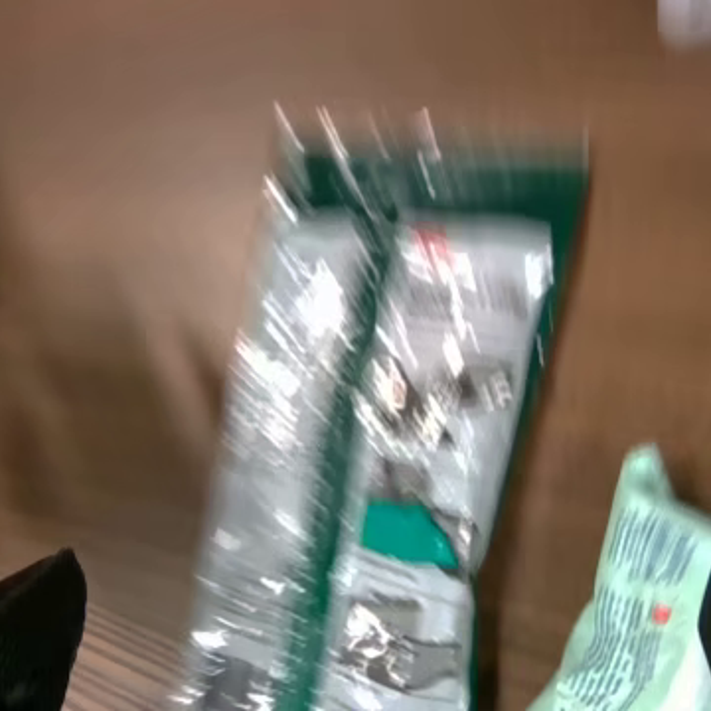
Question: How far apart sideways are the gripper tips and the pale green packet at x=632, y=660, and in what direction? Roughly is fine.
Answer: 8 centimetres right.

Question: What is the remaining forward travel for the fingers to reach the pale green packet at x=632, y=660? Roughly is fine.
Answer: 8 centimetres.

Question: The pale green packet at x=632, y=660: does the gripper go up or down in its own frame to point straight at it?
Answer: Down.

